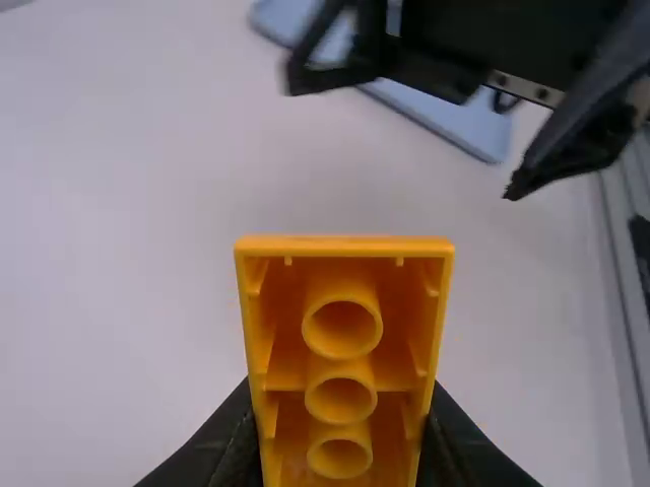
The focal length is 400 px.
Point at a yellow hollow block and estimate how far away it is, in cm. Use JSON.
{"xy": [343, 311], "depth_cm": 7.1}
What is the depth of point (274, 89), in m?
0.430
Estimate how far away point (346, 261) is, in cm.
6.7
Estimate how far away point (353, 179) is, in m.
0.398
